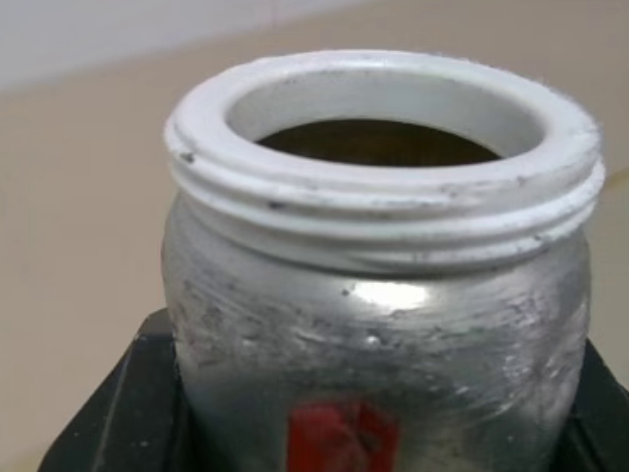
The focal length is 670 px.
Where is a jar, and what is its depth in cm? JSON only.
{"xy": [377, 315], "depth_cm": 5.4}
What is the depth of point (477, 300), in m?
0.056
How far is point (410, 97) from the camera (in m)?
0.072
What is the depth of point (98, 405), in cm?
6.8
